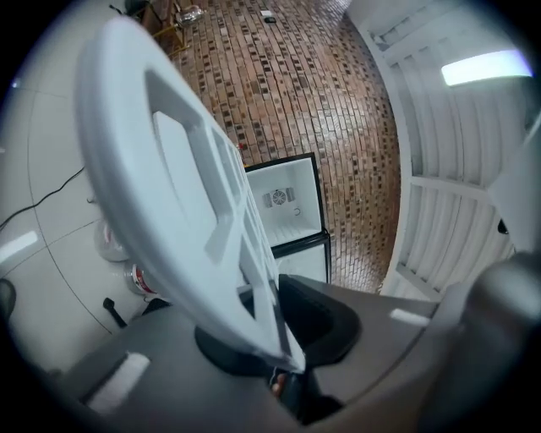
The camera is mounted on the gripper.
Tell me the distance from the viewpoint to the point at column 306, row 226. 0.696 meters from the camera.
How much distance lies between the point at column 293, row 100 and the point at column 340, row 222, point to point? Roughly 1.037 meters.
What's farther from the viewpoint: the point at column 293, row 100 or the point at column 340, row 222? the point at column 340, row 222
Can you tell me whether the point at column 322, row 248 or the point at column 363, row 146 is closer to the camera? The point at column 322, row 248 is closest.
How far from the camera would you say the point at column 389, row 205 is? It's about 1.086 meters away.
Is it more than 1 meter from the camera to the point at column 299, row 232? no
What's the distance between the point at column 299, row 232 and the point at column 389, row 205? 1.205 meters or so.
